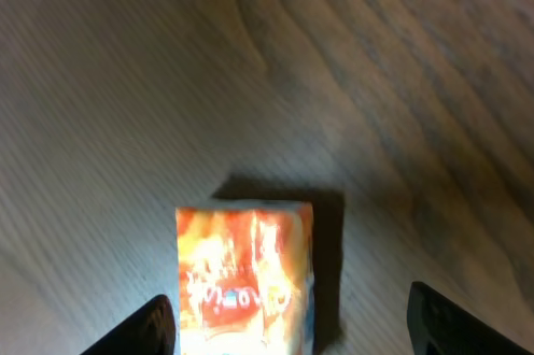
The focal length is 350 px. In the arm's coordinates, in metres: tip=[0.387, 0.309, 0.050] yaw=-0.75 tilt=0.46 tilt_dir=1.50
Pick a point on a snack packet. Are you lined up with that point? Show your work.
Snack packet: pixel (242, 237)
Where the gripper would land: (306, 284)
Gap right in the picture ≈ -0.021 m
Gap up in the picture ≈ 0.017 m
Picture right, in the arm's axes = (cos(yaw), sin(yaw)) = (cos(-0.75), sin(-0.75)) = (0.732, -0.682)
Picture up, in the arm's axes = (-sin(yaw), cos(yaw)) = (0.682, 0.732)
Move = gap right × picture right + gap up × picture up = -0.021 × (0.732, -0.682) + 0.017 × (0.682, 0.732) = (-0.004, 0.027) m
Target = tip + move = (0.387, 0.309) + (-0.004, 0.027) = (0.383, 0.336) m
Distance to move = √((-0.004)² + 0.027²) = 0.027 m
Lined up (within 0.02 m)? 0.027 ≥ 0.02, so no
